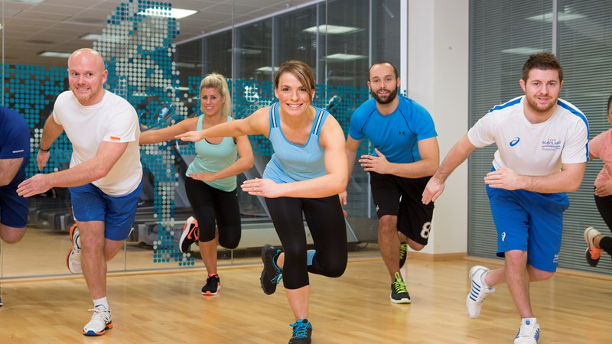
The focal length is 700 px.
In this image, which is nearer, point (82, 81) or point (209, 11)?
point (82, 81)

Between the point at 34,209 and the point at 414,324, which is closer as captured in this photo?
the point at 414,324

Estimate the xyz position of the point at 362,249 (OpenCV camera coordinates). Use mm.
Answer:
(572, 790, 7090)

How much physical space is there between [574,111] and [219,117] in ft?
8.07

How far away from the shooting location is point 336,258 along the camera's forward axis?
3.43 meters

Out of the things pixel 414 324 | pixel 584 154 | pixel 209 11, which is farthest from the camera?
pixel 209 11

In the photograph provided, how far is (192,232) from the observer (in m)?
5.13

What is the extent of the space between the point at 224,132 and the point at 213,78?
1382 mm

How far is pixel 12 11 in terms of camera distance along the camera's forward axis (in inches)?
209

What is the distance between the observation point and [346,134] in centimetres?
684

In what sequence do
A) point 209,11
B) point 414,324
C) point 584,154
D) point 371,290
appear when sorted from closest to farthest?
point 584,154, point 414,324, point 371,290, point 209,11

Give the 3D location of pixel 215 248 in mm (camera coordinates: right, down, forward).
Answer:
(-636, 534, 4891)

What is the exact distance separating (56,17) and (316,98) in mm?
2523

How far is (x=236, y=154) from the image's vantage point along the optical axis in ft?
16.2

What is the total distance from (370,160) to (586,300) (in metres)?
1.85

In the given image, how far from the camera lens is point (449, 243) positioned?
6.98m

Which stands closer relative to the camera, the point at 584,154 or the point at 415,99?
the point at 584,154

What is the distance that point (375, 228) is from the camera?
7.16 m

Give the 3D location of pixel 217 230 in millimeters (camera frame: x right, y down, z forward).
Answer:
(-649, 430, 5113)

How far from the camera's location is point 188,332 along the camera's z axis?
12.0 ft

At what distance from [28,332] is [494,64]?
4.97 metres

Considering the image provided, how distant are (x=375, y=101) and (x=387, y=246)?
0.98m

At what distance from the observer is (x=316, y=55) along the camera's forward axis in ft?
22.2
